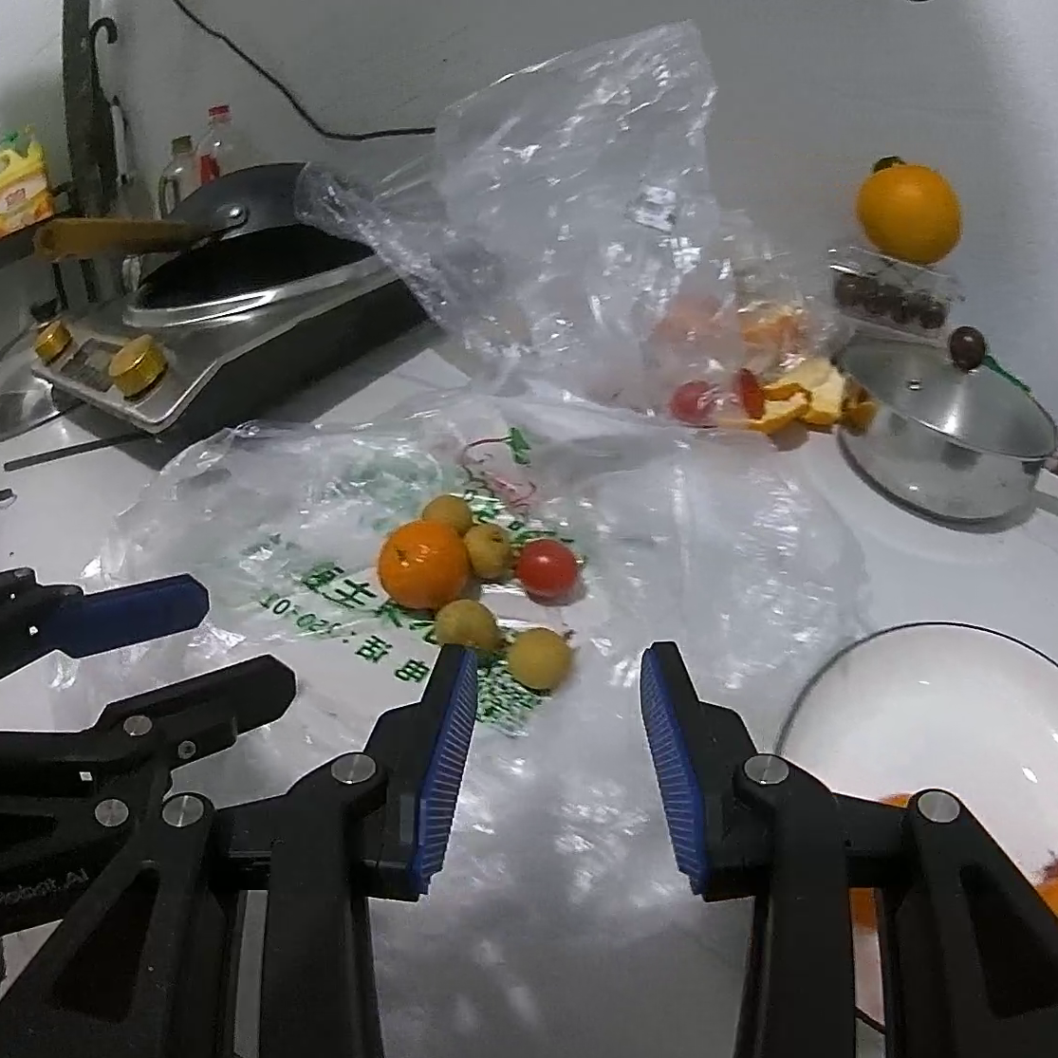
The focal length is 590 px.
[request] With x increasing to the right across the image, is the x-coordinate of the large orange at pixel (421, 563) greater than that of the lid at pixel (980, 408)?
[reply] No
[request] To push the small red tomato at pixel (547, 566) toward the lid, should I put my hand on the left or right side of the small red tomato at pixel (547, 566), as seen from the camera?
[reply] Left
[request] In a per-half count of items, which half's total, right or left, does the white plate at pixel (970, 713) not add to?
[reply] Left
